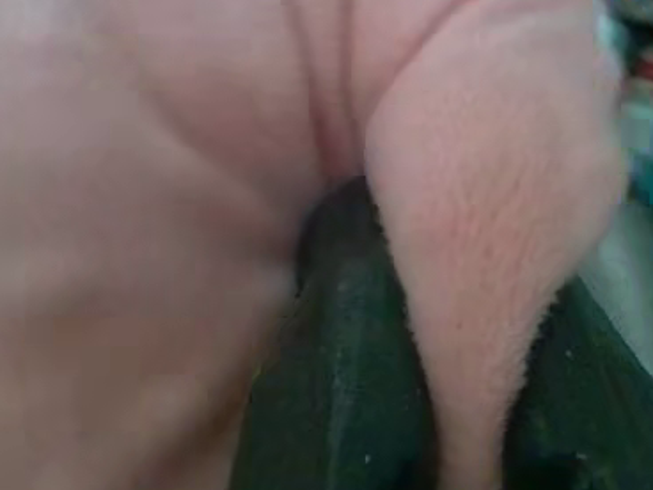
[request] From where this photo was taken, how far away is pixel <469, 249>?
[reply] 6.5 cm
[request] What distance is pixel <215, 11> from the camera at?
[reply] 9.4 cm
[request] Length of the straight line joining pixel <519, 196> and pixel <487, 109>?
[reply] 1.0 cm
[request] How far is it from pixel <224, 295> over to pixel <469, 249>?
[reply] 3.3 cm
[request] If I'm looking through this camera, how far away is pixel <474, 165>?
[reply] 6.8 cm
[request] how far away is pixel <224, 295> from the camera in this shot
[reply] 8.6 cm
